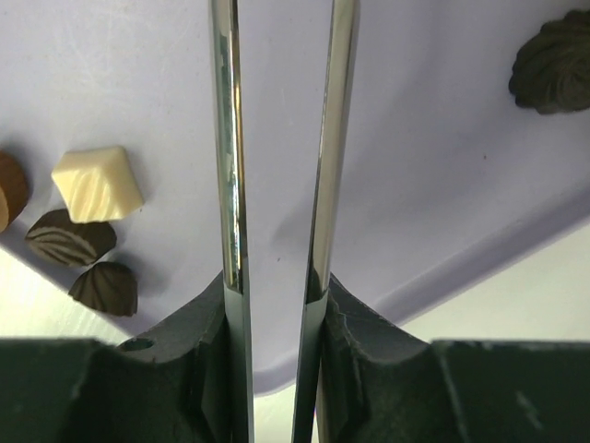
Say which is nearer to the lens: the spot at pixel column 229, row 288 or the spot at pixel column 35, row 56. spot at pixel column 229, row 288
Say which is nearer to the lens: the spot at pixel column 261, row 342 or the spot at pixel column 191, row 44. spot at pixel column 191, row 44
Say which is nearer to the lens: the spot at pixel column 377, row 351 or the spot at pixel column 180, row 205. spot at pixel column 377, row 351
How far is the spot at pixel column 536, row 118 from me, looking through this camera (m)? 0.136
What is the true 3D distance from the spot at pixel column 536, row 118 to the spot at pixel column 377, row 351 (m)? 0.111
